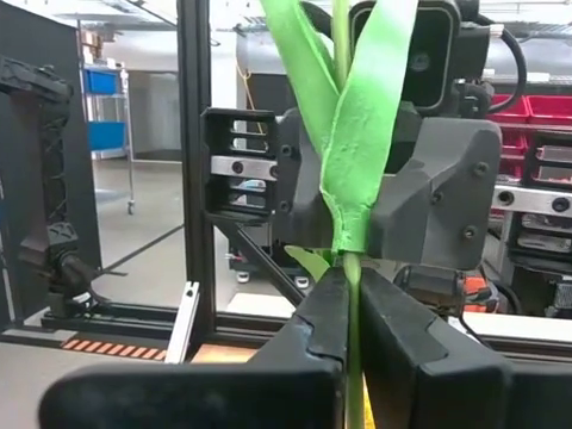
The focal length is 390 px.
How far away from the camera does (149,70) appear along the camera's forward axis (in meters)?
4.56

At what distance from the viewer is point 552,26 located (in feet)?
12.57

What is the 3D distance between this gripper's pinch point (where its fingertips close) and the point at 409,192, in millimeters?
31

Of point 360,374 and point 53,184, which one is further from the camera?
point 53,184

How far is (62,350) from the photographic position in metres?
2.04

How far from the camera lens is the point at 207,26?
0.53 meters

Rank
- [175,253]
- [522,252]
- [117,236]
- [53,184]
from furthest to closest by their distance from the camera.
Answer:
1. [117,236]
2. [175,253]
3. [53,184]
4. [522,252]

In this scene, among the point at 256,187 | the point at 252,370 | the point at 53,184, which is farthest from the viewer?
the point at 53,184

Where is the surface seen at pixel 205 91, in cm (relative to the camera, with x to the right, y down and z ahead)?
(-11.0, -17.0, 54.2)

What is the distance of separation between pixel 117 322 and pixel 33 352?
1.78 m

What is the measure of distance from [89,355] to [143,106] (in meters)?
3.35

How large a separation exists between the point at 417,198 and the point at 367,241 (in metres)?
0.03

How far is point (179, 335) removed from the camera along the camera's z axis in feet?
1.86

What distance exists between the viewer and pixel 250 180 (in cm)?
20.9

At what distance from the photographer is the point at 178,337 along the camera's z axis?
1.854ft

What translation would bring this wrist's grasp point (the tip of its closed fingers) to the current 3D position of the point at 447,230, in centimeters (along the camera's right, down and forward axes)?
(4.7, -1.2, 4.4)

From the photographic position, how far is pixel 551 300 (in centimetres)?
187.2

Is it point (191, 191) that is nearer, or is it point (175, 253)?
point (191, 191)

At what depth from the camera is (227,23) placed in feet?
15.53

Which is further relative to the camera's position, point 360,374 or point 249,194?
point 249,194

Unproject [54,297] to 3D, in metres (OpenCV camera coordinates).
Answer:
(-0.380, 0.137, 0.662)

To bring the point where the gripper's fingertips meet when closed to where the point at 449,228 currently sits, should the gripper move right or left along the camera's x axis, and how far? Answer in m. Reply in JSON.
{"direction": "right", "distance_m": 0.047}

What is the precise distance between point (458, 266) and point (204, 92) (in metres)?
0.47

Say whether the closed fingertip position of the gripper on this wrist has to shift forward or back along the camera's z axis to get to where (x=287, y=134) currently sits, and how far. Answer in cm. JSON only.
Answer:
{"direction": "forward", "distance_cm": 6.5}

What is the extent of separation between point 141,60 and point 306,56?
5.00m

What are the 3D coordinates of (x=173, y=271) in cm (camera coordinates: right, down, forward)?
(-86.5, 43.9, 305.8)

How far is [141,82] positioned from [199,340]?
15.006ft
